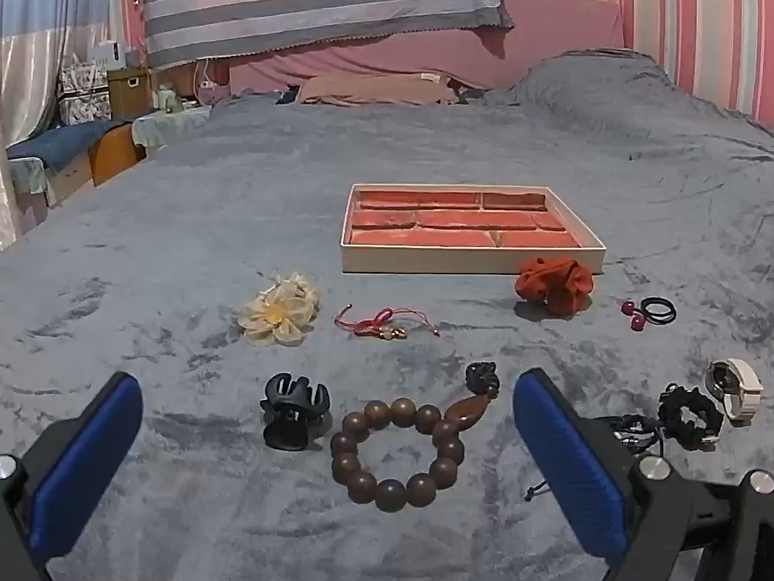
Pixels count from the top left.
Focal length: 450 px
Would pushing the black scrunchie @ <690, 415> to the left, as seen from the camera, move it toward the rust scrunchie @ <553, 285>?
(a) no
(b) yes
(b) yes
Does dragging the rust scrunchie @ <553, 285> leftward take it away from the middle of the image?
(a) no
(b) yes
(a) no
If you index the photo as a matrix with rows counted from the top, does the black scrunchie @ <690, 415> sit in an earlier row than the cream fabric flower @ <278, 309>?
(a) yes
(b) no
(b) no
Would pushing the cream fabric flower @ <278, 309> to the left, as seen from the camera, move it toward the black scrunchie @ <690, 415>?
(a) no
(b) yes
(a) no
